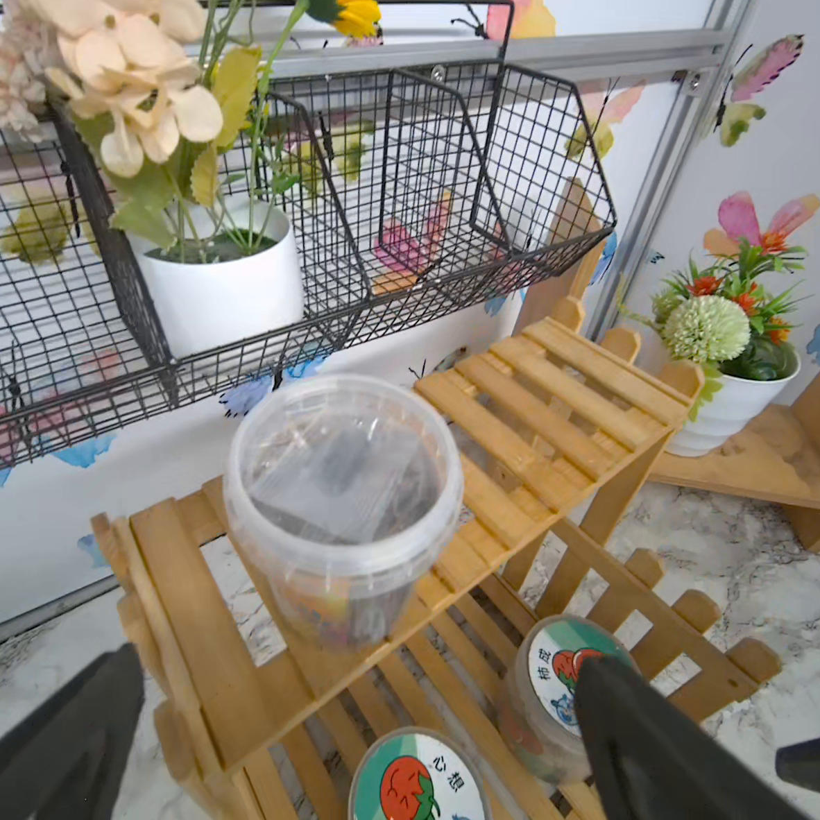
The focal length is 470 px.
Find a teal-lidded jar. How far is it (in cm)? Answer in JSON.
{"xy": [537, 705], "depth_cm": 31.1}
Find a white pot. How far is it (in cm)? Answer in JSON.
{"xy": [218, 301], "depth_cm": 23.5}
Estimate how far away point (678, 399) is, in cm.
26.0
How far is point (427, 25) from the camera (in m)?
0.369
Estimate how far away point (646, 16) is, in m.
0.475
